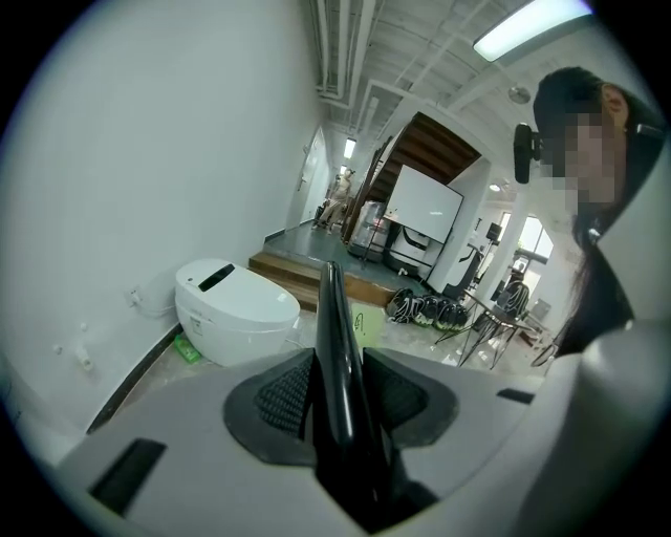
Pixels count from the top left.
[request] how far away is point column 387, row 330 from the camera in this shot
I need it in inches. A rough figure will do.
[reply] 67 in
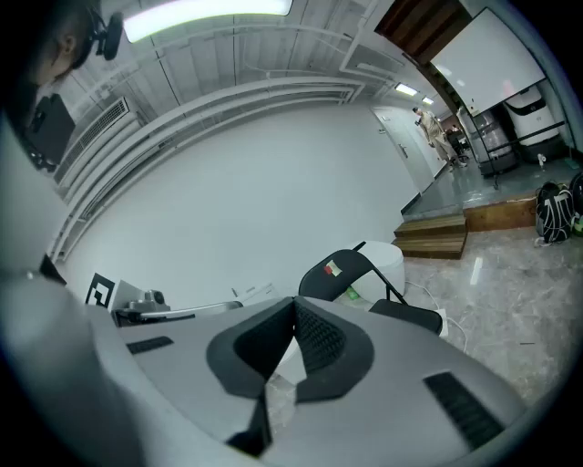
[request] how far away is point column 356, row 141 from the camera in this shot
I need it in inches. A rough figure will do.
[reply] 76 in
